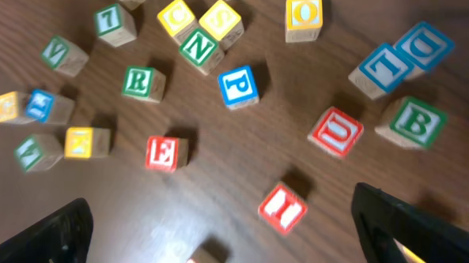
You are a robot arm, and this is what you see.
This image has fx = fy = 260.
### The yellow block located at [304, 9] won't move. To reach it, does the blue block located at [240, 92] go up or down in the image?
up

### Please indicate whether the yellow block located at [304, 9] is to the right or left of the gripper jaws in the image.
right

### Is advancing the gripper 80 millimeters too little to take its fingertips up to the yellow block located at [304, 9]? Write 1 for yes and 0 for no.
1

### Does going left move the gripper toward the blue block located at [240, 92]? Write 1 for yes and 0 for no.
0

